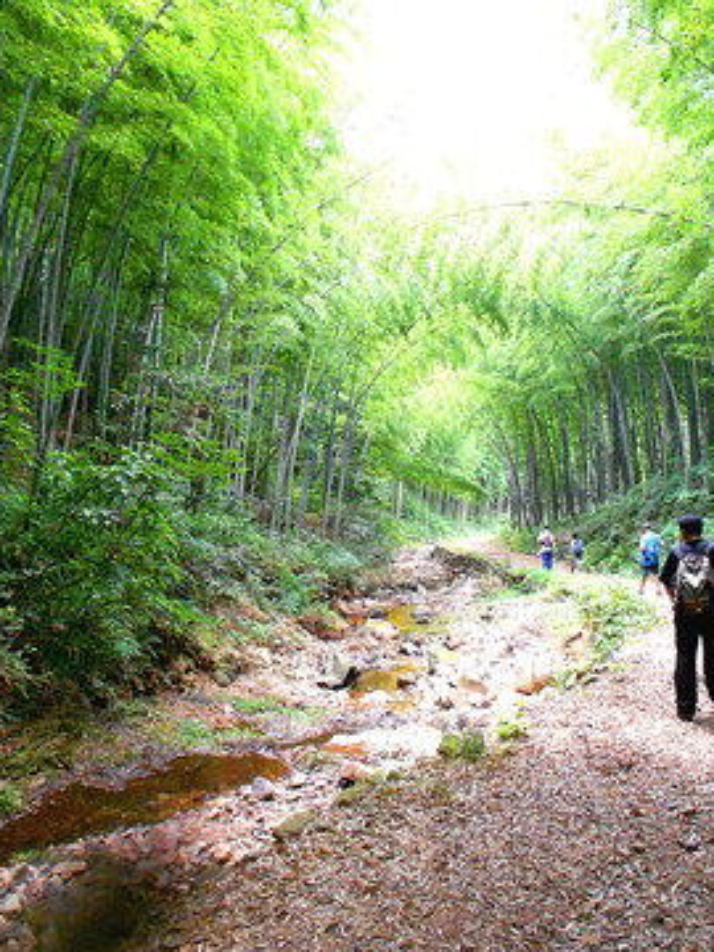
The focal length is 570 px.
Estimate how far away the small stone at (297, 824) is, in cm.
245.6
